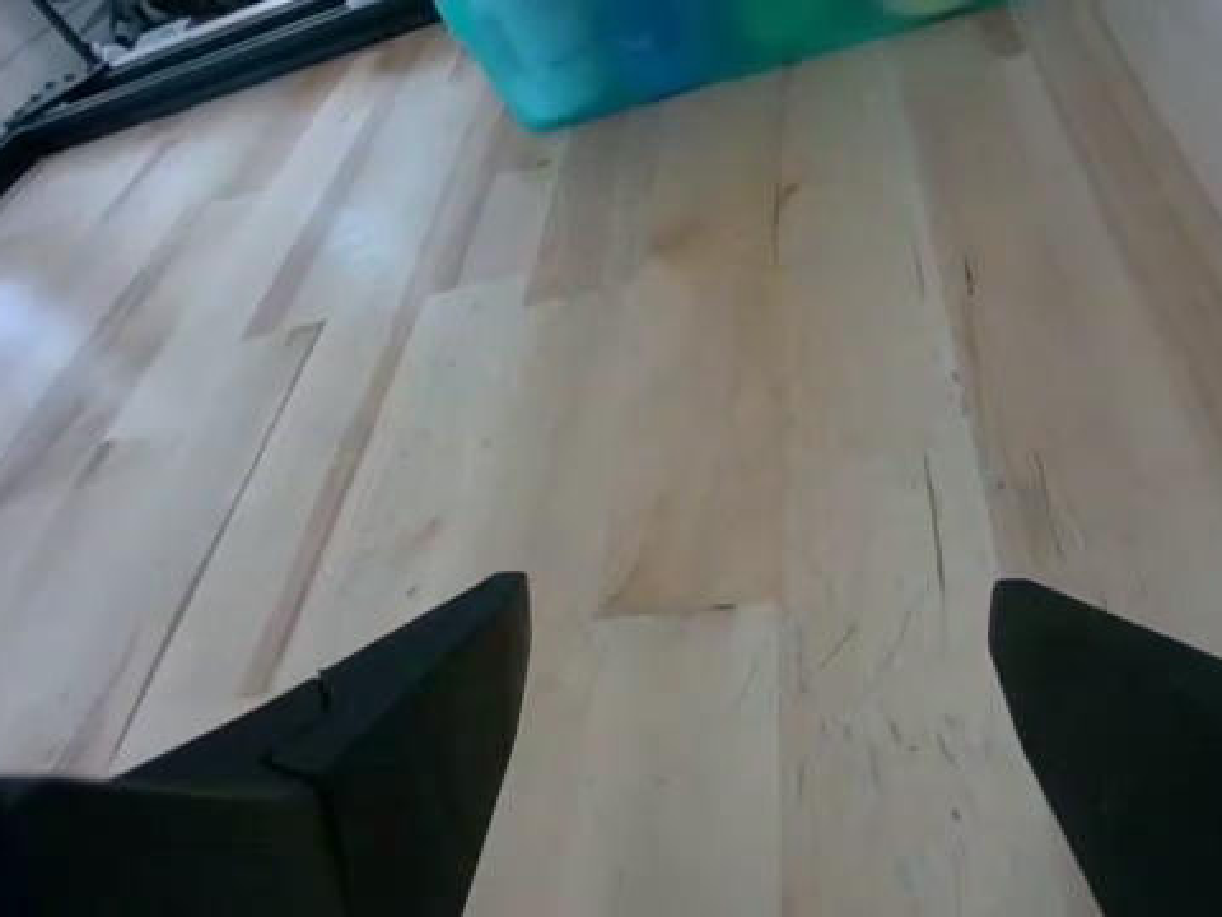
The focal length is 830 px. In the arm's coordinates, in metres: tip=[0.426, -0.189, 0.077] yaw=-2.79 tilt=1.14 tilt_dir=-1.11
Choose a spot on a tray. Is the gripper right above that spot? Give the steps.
Tray: pixel (607, 59)
Spot straight below the gripper: (818, 792)
Offset right in the picture ≈ -0.049 m
Offset up in the picture ≈ 0.283 m
Picture right, in the arm's axes = (cos(yaw), sin(yaw)) = (cos(-2.79), sin(-2.79)) = (-0.939, -0.344)
Picture up, in the arm's axes = (-sin(yaw), cos(yaw)) = (0.344, -0.939)
Move = offset right × picture right + offset up × picture up = -0.049 × (-0.939, -0.344) + 0.283 × (0.344, -0.939) = (0.143, -0.249) m
New position = tip + move = (0.426, -0.189) + (0.143, -0.249) = (0.569, -0.438) m
Distance to move = √(0.143² + (-0.249)²) = 0.287 m
Lined up (within 0.02 m)? 0.287 ≥ 0.02, so no
